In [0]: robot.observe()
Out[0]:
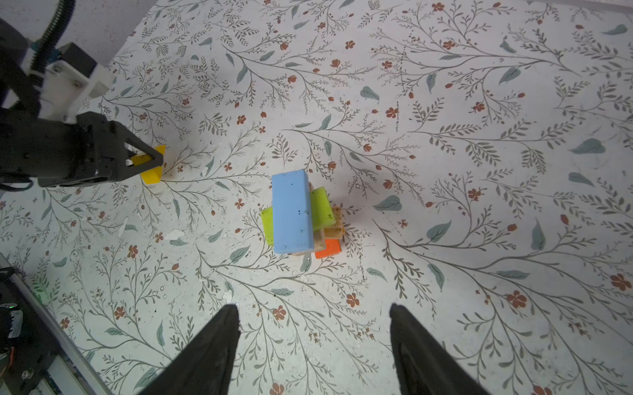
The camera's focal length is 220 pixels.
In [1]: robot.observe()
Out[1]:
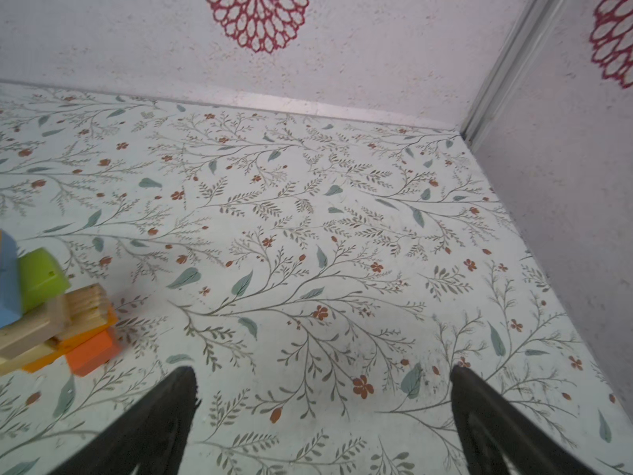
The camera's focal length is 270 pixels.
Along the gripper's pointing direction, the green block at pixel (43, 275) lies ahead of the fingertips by 0.077 m.
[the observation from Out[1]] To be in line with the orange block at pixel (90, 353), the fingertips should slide 0.180 m left.
